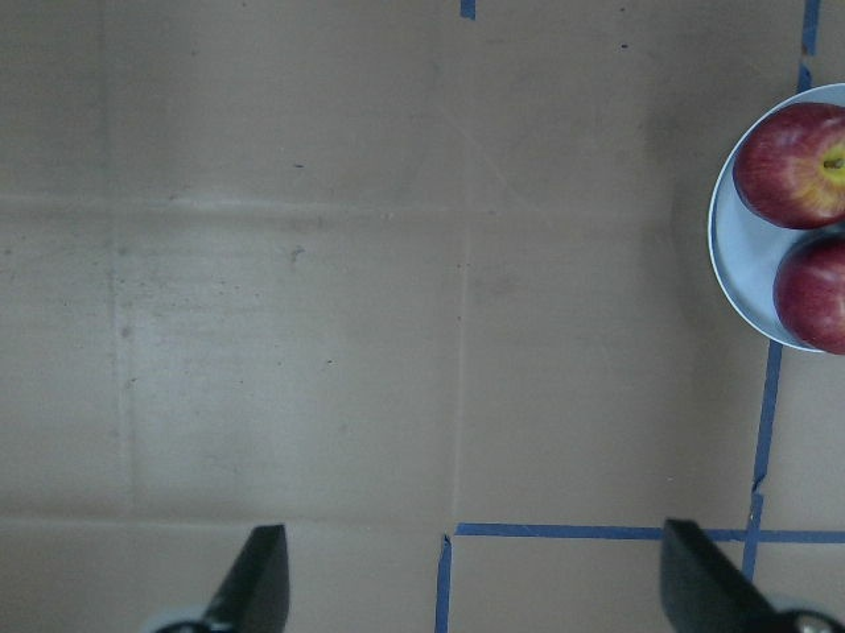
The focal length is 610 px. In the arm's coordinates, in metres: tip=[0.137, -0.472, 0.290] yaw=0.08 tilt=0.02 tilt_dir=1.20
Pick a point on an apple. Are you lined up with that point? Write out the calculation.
Apple: at (790, 158)
Spot straight below the gripper: (441, 365)
Gap right in the picture ≈ 0.206 m
Gap up in the picture ≈ 0.129 m
Picture right, in the arm's axes = (cos(yaw), sin(yaw)) = (cos(0.08), sin(0.08)) = (0.997, 0.080)
Picture up, in the arm's axes = (-sin(yaw), cos(yaw)) = (-0.080, 0.997)
Move = gap right × picture right + gap up × picture up = 0.206 × (0.997, 0.080) + 0.129 × (-0.080, 0.997) = (0.195, 0.145) m
Target = tip + move = (0.137, -0.472) + (0.195, 0.145) = (0.332, -0.327) m
Distance to move = √(0.195² + 0.145²) = 0.243 m
Lined up (within 0.02 m)? 0.243 ≥ 0.02, so no
